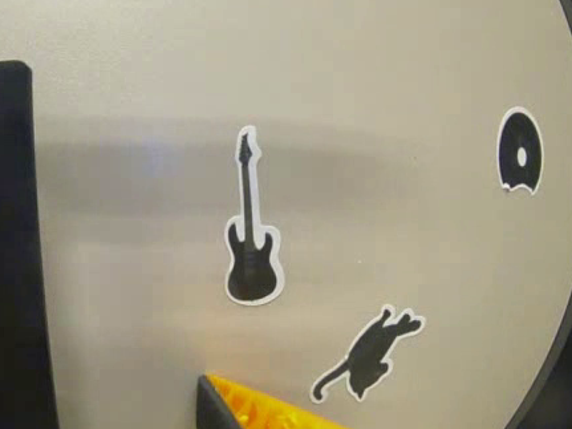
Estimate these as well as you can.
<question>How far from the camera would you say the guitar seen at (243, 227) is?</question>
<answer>5.8 inches</answer>
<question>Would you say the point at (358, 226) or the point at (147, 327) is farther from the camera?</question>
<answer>the point at (358, 226)</answer>
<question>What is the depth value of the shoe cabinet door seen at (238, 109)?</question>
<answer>5.6 inches</answer>
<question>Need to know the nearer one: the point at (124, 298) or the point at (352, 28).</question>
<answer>the point at (124, 298)</answer>
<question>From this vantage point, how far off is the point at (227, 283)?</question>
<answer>5.9 inches</answer>
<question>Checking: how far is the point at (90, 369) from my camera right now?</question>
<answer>5.3 inches</answer>
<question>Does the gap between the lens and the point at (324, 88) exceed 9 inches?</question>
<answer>no</answer>
